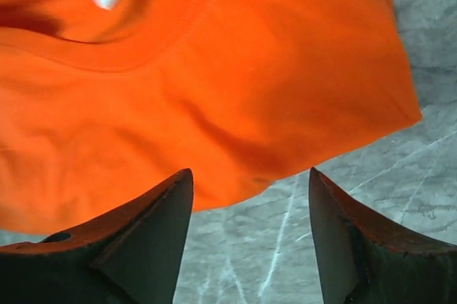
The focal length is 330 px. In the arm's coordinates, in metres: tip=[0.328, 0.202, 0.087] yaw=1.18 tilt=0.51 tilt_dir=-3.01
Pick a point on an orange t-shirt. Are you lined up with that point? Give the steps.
Orange t-shirt: pixel (246, 61)
Spot straight below the gripper: (273, 138)
Error right in the picture ≈ -0.019 m
Error up in the picture ≈ 0.040 m
Picture right, in the arm's axes = (cos(yaw), sin(yaw)) = (cos(1.18), sin(1.18)) = (0.381, 0.925)
Picture up, in the arm's axes = (-sin(yaw), cos(yaw)) = (-0.925, 0.381)
Move = error right · picture right + error up · picture up = -0.019 · (0.381, 0.925) + 0.040 · (-0.925, 0.381) = (-0.044, -0.002) m
New position = tip + move = (0.328, 0.202) + (-0.044, -0.002) = (0.284, 0.200) m
Length of the move = √((-0.044)² + (-0.002)²) = 0.044 m
Lined up (within 0.02 m)? 0.044 ≥ 0.02, so no
